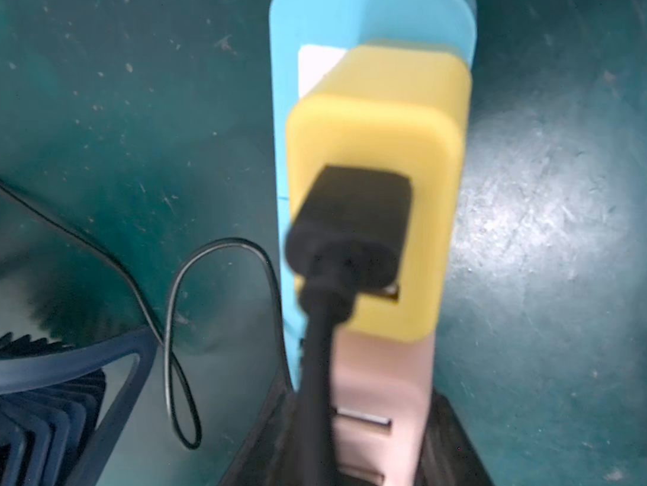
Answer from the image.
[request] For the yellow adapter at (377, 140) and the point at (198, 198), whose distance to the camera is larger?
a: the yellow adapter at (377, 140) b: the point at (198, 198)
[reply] b
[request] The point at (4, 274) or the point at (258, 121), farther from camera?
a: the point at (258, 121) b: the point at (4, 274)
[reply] b
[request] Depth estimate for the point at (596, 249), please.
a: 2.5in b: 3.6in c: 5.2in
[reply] c
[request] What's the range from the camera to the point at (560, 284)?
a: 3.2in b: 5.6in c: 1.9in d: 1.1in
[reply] b
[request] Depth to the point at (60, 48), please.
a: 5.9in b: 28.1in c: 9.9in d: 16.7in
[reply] a
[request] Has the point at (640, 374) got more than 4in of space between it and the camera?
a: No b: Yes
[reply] b
